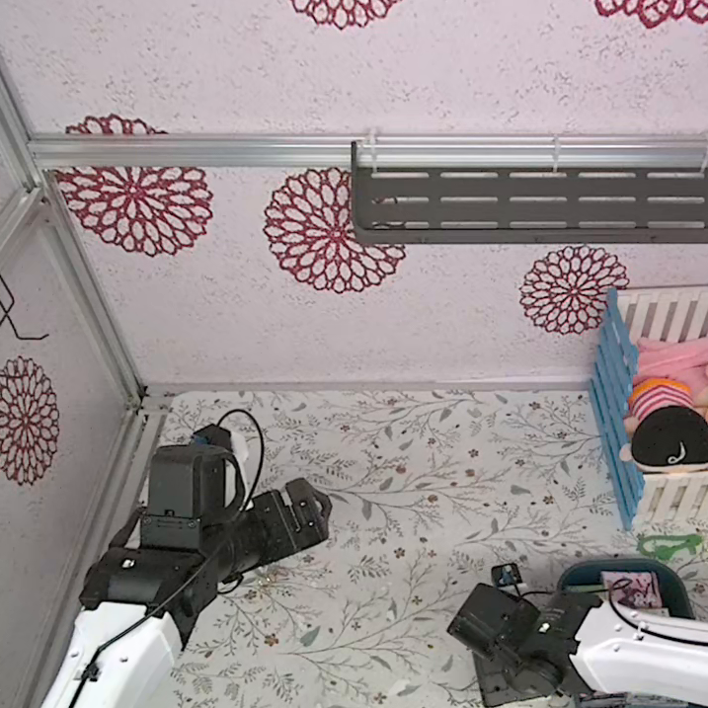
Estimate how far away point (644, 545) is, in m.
1.045
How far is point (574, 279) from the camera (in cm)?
114.1
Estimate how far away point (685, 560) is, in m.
1.030
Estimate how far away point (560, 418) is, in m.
1.202
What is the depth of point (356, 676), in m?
0.923
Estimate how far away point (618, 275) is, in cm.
113.7
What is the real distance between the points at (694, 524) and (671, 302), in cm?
32.9
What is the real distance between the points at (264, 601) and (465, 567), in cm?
27.7
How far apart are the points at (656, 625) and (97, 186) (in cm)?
91.6
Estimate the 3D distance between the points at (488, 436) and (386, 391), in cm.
19.5
